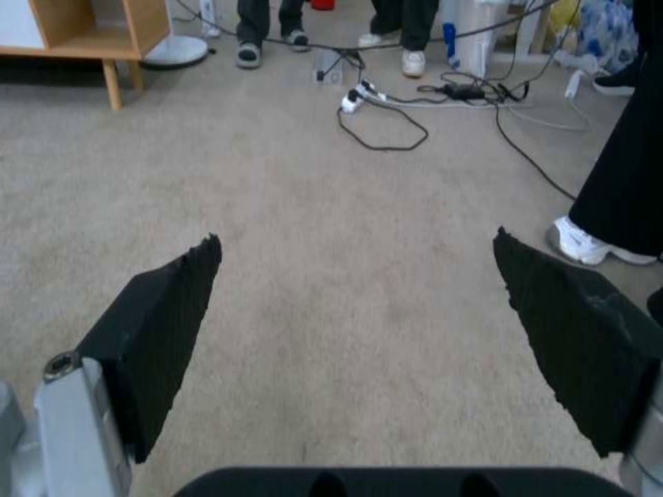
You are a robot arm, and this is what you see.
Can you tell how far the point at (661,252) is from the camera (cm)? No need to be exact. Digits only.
76

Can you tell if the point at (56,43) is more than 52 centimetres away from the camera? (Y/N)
Y

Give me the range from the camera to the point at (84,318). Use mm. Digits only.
625

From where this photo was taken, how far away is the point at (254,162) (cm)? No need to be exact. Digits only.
101

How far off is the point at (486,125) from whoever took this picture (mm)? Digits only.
1268

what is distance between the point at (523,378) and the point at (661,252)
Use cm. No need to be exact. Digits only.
48

